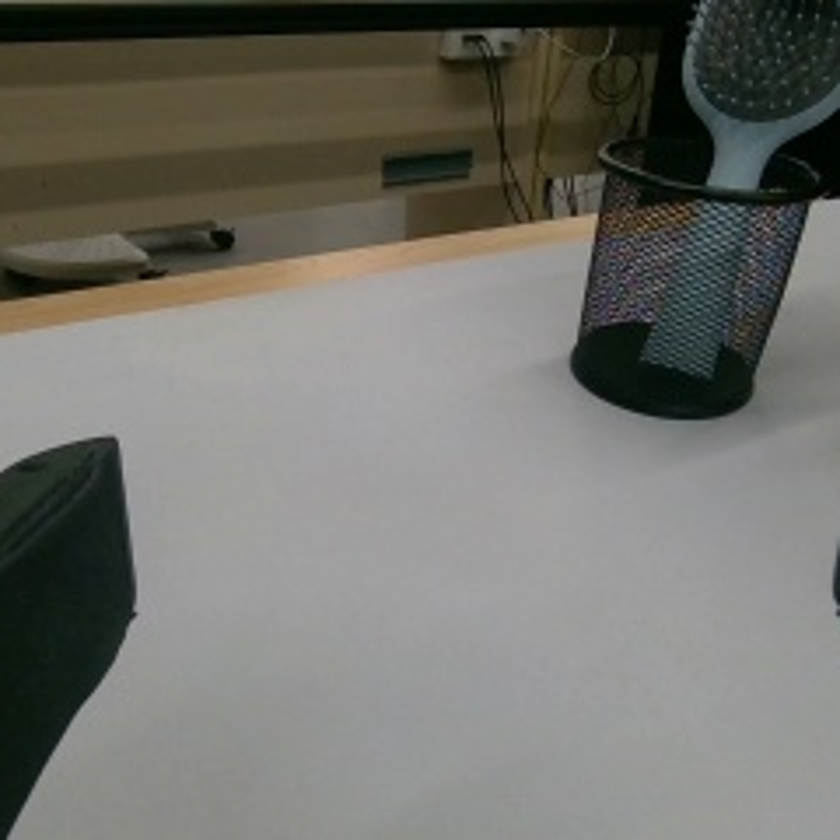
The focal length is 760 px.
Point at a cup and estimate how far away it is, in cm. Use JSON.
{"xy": [694, 243], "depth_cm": 28.6}
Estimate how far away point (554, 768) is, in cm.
18.5
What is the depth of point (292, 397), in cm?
33.0
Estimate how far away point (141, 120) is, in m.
1.302
